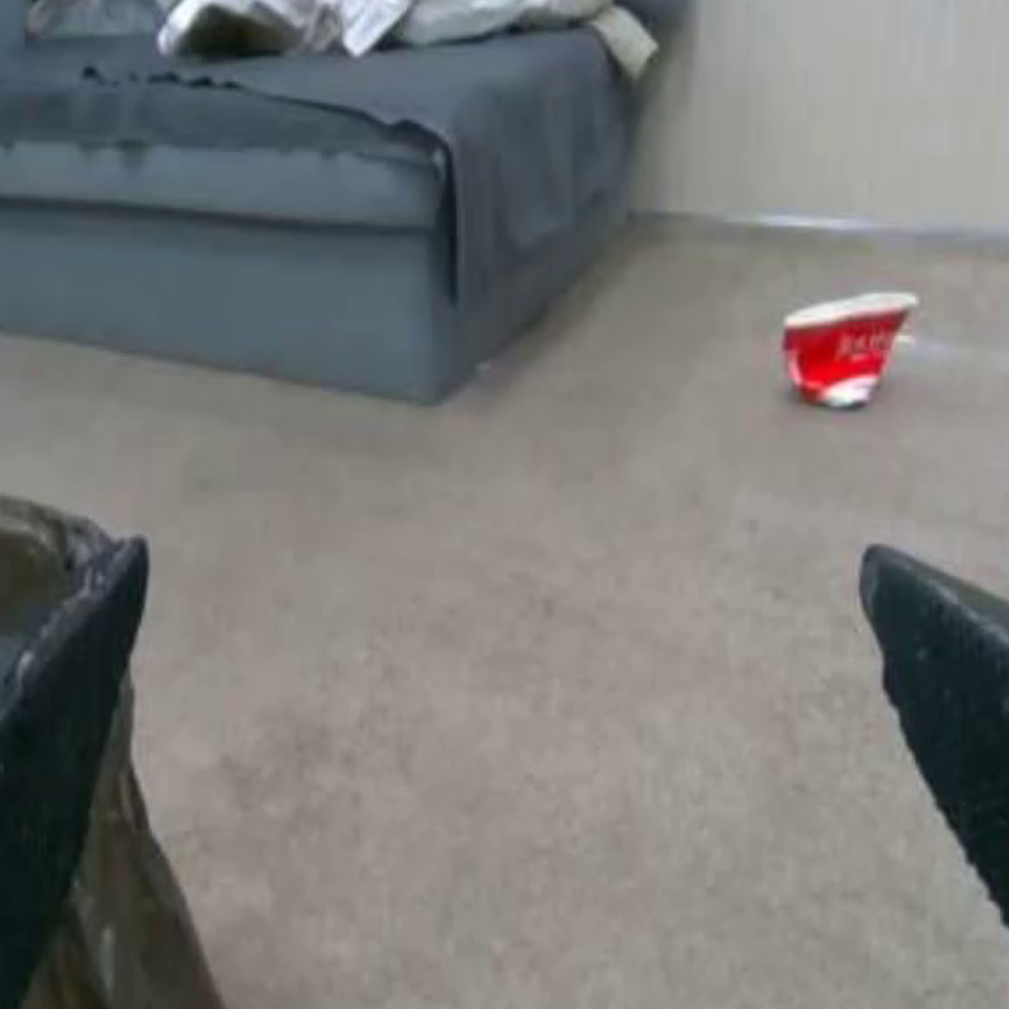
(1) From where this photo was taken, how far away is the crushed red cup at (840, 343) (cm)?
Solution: roughly 95.1 cm
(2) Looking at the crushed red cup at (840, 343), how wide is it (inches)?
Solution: roughly 4.6 in
